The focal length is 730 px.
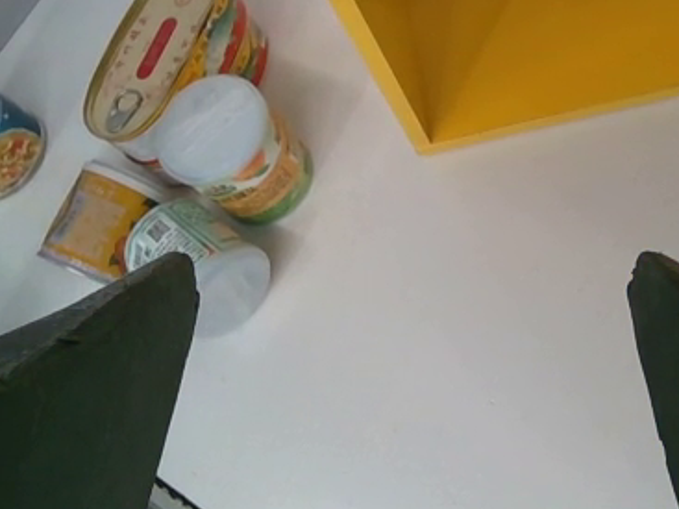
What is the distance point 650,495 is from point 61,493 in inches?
14.36

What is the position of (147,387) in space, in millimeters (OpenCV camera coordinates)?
(-32, 22, 128)

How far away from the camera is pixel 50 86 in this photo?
644 mm

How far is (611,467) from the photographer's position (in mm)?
397

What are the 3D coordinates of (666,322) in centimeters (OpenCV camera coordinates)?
(5.8, 1.2, 12.4)

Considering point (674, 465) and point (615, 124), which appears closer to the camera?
point (674, 465)

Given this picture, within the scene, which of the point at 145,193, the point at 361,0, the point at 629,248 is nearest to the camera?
the point at 361,0

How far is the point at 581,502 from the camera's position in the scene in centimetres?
39.8

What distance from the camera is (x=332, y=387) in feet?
1.541

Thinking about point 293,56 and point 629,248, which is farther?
point 293,56

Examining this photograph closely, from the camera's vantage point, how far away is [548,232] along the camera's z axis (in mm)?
449

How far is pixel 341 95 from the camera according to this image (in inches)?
21.13

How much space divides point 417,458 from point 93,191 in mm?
275

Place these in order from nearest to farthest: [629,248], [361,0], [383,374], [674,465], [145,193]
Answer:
[674,465] → [361,0] → [629,248] → [383,374] → [145,193]

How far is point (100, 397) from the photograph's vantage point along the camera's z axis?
0.110 metres

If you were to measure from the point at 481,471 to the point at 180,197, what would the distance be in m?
0.275

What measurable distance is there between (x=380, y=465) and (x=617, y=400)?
0.144 meters

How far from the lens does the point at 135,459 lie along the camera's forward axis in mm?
125

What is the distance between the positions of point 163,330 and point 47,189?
51.7cm

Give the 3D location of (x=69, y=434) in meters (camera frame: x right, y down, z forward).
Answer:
(-0.035, 0.023, 0.101)

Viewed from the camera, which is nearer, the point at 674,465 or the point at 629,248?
the point at 674,465

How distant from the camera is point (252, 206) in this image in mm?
493

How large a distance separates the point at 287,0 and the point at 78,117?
0.201m
